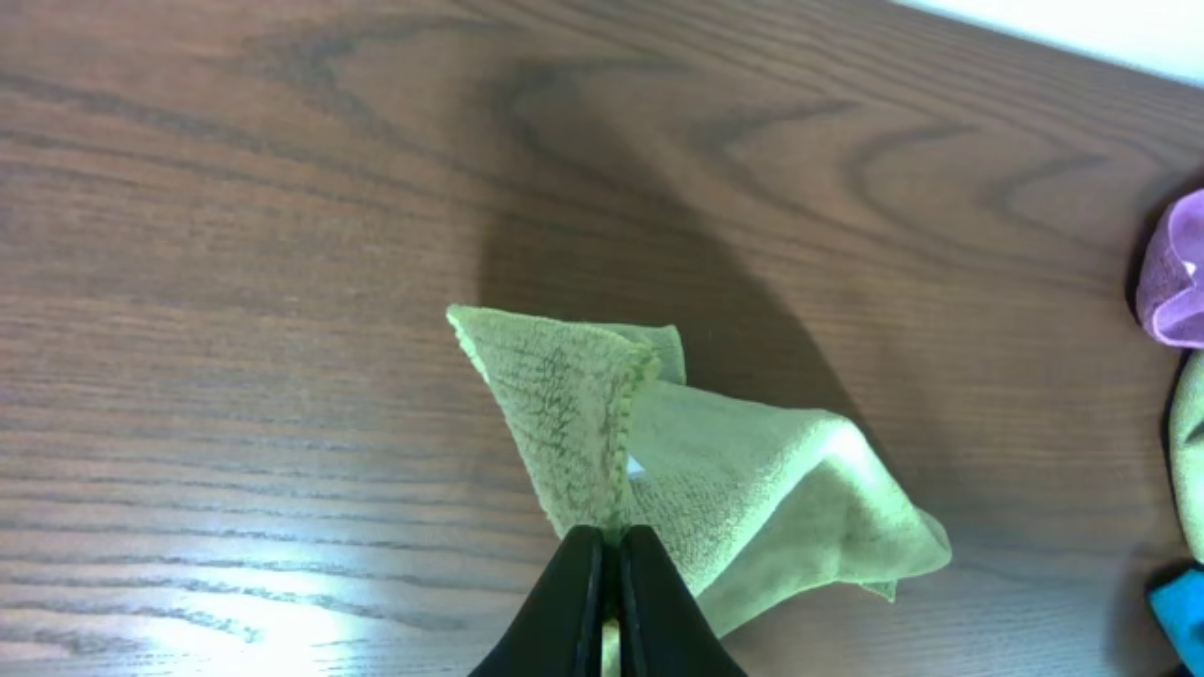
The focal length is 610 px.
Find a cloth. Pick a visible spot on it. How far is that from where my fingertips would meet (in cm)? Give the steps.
Where the fingertips would meet: pixel (600, 556), depth ≈ 9.5 cm
Cloth: pixel (1172, 275), depth ≈ 39.8 cm
Ahead = object depth − fingertip depth = 39.8 − 9.5 = 30.3 cm
Right of the fingertips ≈ 37.4 cm
Down from the fingertips ≈ -7.6 cm
Distance = √(ahead² + right² + down²) = √(30.3² + 37.4² + (-7.6)²) = 48.7 cm
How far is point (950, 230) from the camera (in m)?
0.372
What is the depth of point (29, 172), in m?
0.239
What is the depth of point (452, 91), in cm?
28.7
